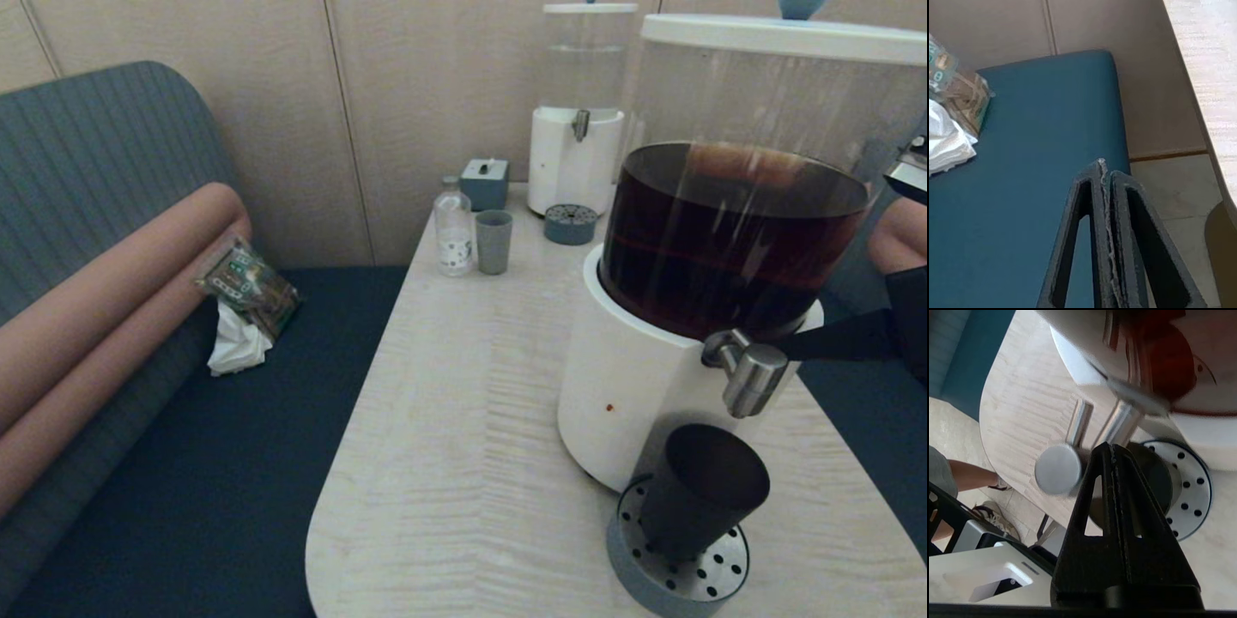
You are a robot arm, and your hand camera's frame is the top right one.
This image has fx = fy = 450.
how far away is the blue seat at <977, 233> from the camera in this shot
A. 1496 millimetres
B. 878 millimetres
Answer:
B. 878 millimetres
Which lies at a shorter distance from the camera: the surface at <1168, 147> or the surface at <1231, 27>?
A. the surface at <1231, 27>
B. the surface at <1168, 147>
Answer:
A. the surface at <1231, 27>
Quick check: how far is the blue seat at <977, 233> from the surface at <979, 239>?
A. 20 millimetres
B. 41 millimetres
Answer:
A. 20 millimetres
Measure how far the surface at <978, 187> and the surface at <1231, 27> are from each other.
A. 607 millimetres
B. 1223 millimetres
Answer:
A. 607 millimetres
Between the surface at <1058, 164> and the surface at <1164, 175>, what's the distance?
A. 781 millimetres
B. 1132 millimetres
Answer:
A. 781 millimetres
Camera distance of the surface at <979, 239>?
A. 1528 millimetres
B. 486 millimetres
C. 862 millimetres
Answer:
C. 862 millimetres
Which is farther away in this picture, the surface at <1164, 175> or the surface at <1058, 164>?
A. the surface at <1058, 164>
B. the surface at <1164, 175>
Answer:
B. the surface at <1164, 175>
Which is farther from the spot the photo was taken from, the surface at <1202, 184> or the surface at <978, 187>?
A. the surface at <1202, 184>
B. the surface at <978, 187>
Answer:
A. the surface at <1202, 184>
